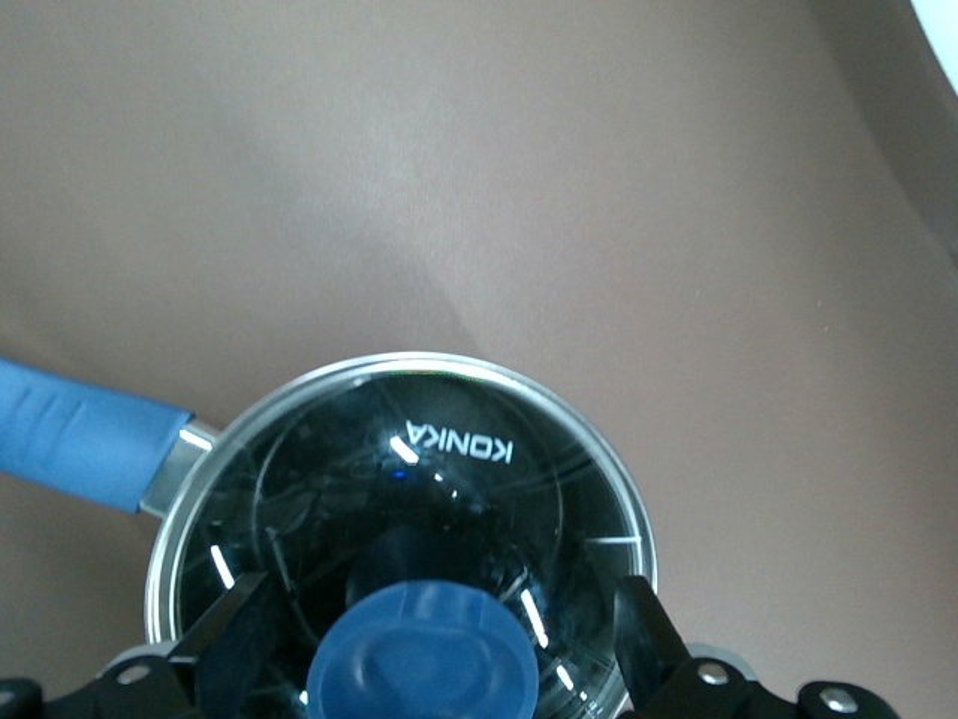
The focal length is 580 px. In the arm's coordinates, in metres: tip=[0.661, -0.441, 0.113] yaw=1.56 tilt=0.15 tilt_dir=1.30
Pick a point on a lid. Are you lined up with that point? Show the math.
Lid: pixel (386, 471)
Where the gripper would land: (447, 585)
Offset right in the image ~ -0.017 m
Offset up in the image ~ 0.021 m
Image right, in the arm's axes = (cos(yaw), sin(yaw)) = (cos(1.56), sin(1.56)) = (0.011, 1.000)
Image up, in the arm's axes = (-sin(yaw), cos(yaw)) = (-1.000, 0.011)
Move = offset right * image right + offset up * image up = -0.017 * (0.011, 1.000) + 0.021 * (-1.000, 0.011) = (-0.021, -0.017) m
Goal = tip + move = (0.661, -0.441) + (-0.021, -0.017) = (0.640, -0.458) m
Distance to move = sqrt((-0.021)**2 + (-0.017)**2) = 0.027 m
Lined up (within 0.02 m)? 0.027 >= 0.02, so no
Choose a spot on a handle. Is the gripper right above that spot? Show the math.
Handle: pixel (84, 441)
Where the gripper would land: (447, 585)
Offset right in the image ~ -0.110 m
Offset up in the image ~ 0.038 m
Image right, in the arm's axes = (cos(yaw), sin(yaw)) = (cos(1.56), sin(1.56)) = (0.011, 1.000)
Image up, in the arm's axes = (-sin(yaw), cos(yaw)) = (-1.000, 0.011)
Move = offset right * image right + offset up * image up = -0.110 * (0.011, 1.000) + 0.038 * (-1.000, 0.011) = (-0.039, -0.110) m
Goal = tip + move = (0.661, -0.441) + (-0.039, -0.110) = (0.622, -0.551) m
Distance to move = sqrt((-0.039)**2 + (-0.110)**2) = 0.117 m
Lined up (within 0.02 m)? 0.117 >= 0.02, so no
